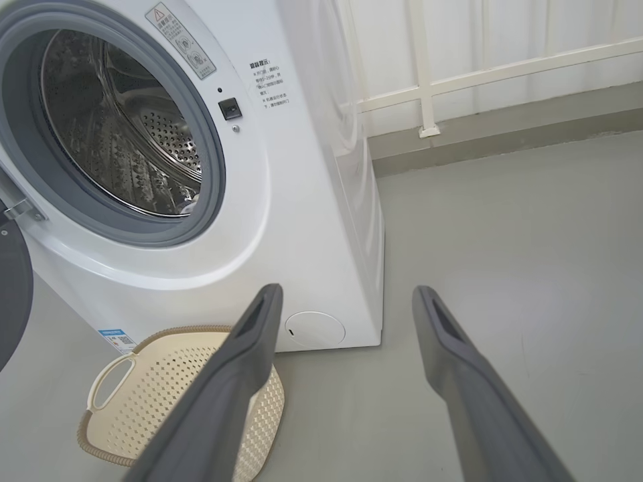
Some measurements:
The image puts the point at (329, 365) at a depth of 586 millimetres.
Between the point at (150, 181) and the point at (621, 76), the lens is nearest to the point at (150, 181).
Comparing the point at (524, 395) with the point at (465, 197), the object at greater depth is the point at (465, 197).
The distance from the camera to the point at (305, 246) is 453 millimetres.
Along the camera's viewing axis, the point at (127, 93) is 675 millimetres out.
